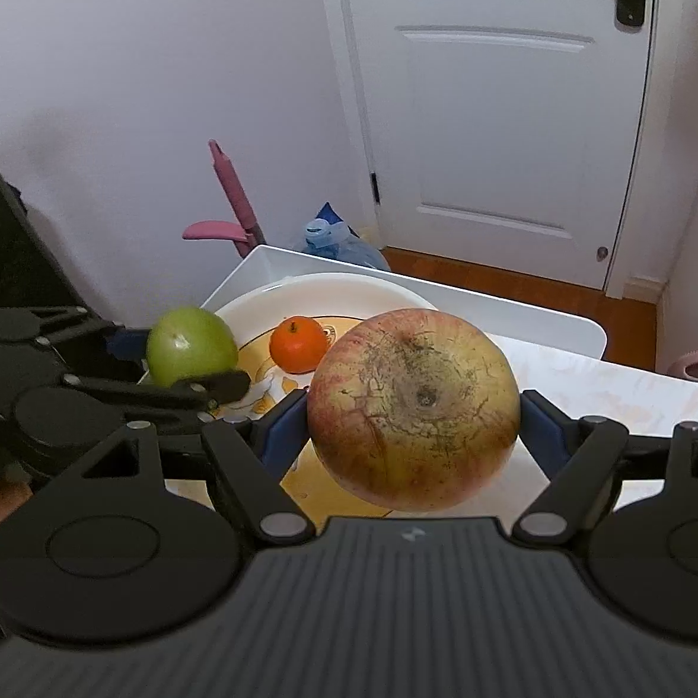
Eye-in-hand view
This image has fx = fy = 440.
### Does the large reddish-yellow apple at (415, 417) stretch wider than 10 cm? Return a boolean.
False

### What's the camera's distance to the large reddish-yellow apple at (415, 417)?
4.4 in.

